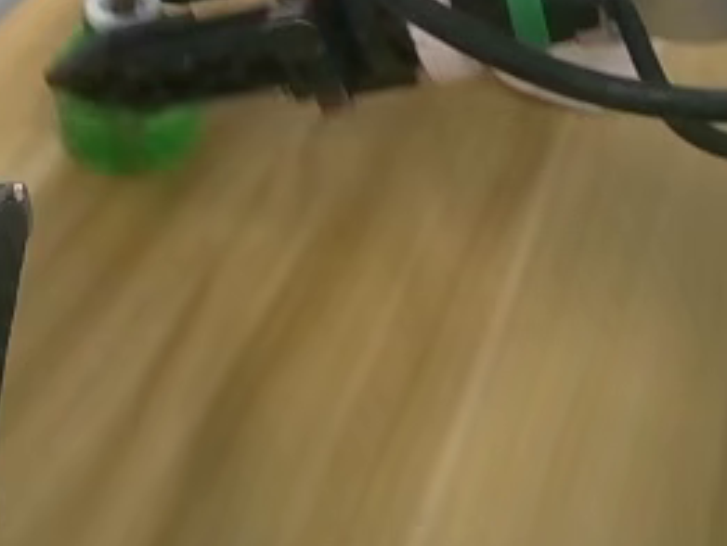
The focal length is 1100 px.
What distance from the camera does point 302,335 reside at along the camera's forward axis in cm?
33.1

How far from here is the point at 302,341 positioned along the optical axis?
1.083 ft

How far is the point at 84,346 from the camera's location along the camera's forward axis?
325 mm

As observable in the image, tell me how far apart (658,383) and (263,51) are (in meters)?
0.149

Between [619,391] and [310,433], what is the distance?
3.53 inches

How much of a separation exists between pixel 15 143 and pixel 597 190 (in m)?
0.194

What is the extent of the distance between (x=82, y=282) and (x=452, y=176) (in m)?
0.124

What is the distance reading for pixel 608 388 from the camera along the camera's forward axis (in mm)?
328

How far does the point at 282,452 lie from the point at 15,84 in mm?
164

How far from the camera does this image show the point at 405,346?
0.331m

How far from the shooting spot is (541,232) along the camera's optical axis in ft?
1.169

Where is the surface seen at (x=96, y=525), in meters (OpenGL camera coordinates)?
(-0.071, -0.065, -0.298)

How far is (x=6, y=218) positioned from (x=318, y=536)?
21.7 cm

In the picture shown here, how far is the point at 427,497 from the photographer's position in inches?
12.11

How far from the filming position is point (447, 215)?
0.357m

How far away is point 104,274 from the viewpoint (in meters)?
0.338

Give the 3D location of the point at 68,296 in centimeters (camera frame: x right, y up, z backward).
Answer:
(-8.9, -0.7, -33.3)

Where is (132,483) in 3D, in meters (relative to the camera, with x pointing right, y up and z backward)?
(-0.063, -0.056, -0.304)
